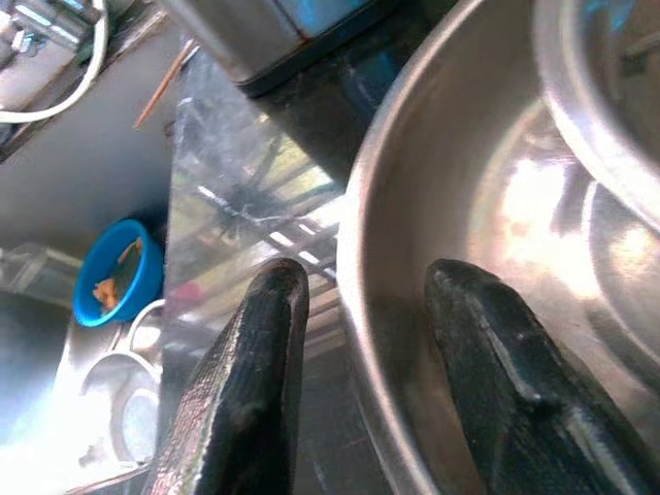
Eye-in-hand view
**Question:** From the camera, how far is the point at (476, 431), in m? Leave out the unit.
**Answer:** 0.072

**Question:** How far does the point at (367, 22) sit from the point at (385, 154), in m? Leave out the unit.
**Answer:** 0.116

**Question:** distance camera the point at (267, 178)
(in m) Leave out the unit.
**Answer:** 0.200

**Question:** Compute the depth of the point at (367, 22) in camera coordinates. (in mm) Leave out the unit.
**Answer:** 200

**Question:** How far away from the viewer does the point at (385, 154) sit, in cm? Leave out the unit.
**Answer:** 11.9

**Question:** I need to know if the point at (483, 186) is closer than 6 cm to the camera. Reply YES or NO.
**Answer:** NO

